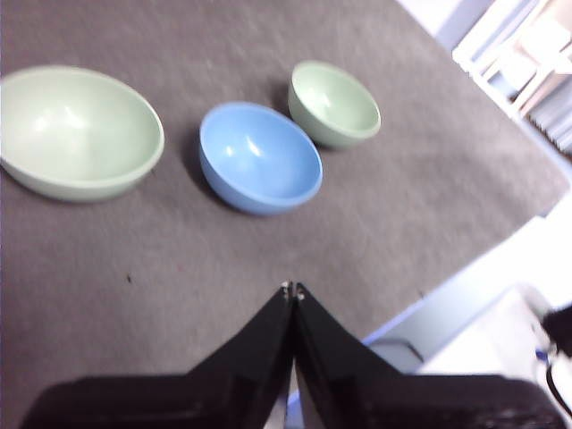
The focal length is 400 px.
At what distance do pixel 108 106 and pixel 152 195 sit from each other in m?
0.09

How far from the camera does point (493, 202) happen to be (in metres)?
0.69

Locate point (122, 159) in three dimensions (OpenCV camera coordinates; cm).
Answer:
(-16.3, -5.3, 39.1)

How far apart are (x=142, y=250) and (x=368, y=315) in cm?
23.8

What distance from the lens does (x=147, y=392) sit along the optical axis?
0.06 m

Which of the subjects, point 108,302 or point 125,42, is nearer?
point 108,302

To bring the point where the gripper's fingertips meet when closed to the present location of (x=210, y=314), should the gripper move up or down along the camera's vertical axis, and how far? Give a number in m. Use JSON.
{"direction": "down", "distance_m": 0.060}

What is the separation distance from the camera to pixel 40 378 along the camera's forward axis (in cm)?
27.8

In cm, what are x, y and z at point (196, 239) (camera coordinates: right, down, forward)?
(-9.4, 2.4, 39.4)

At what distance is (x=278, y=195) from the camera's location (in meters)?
0.46

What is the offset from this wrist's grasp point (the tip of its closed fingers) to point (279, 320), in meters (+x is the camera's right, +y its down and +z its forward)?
(-0.003, 0.000, -0.030)

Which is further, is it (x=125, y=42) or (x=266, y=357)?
(x=125, y=42)

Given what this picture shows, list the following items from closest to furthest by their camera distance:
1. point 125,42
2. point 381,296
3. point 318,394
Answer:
1. point 318,394
2. point 381,296
3. point 125,42

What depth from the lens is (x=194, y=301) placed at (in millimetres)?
357

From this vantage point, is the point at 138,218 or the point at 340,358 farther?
the point at 138,218

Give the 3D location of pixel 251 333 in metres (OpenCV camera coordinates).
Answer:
(-0.010, 0.028, 0.096)

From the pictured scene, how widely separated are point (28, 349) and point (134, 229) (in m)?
0.13

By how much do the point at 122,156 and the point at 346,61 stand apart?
1.637 feet

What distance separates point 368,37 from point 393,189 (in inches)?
17.23

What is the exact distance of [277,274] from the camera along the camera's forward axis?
0.41 meters

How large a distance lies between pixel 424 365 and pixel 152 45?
513mm

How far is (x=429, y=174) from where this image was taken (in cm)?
64.8

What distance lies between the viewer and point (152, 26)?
55.5cm

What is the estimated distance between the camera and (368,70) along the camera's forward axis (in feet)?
2.52

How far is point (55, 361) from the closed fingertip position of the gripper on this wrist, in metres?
0.24

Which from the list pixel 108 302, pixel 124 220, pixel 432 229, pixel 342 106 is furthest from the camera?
pixel 342 106

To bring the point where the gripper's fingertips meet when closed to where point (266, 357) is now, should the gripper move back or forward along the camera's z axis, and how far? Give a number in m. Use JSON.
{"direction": "back", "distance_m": 0.047}
